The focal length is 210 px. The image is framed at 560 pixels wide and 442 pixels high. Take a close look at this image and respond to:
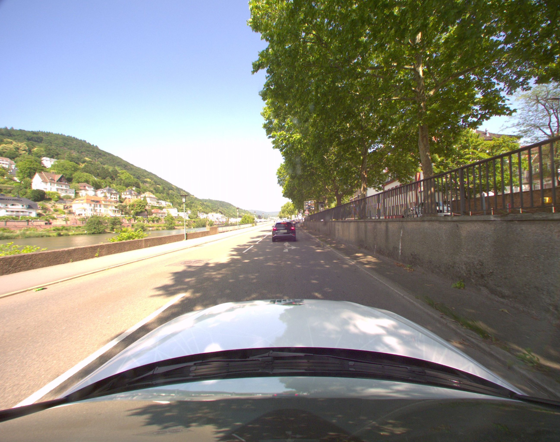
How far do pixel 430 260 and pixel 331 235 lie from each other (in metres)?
11.5

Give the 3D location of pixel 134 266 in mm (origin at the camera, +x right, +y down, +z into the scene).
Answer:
(-5850, 1805, 8223)

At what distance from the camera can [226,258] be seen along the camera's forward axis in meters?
8.68

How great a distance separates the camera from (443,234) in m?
4.66

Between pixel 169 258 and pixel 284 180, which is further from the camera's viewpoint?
pixel 284 180

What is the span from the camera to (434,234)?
4919mm

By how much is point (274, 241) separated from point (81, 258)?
10.5m

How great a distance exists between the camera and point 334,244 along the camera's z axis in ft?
40.1

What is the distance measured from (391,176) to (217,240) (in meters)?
23.1

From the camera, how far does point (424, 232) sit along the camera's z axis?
5.29m

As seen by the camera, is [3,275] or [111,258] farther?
[111,258]

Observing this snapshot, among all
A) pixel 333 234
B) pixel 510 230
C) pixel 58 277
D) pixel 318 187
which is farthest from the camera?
pixel 318 187

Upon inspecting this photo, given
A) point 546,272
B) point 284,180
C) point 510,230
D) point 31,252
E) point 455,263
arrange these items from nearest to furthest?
point 546,272, point 510,230, point 455,263, point 31,252, point 284,180

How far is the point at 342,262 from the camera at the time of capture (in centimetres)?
722

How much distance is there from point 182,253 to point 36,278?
17.3 ft

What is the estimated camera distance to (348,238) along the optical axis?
1213cm

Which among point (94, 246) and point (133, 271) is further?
point (94, 246)

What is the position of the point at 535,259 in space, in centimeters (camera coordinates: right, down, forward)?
(350, 54, 292)

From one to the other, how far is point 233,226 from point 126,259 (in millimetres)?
28782

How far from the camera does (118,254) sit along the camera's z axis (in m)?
11.3

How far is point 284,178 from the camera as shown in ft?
132

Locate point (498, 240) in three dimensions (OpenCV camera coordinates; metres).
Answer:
(3.53, 0.33, 3.43)

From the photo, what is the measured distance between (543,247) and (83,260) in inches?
582
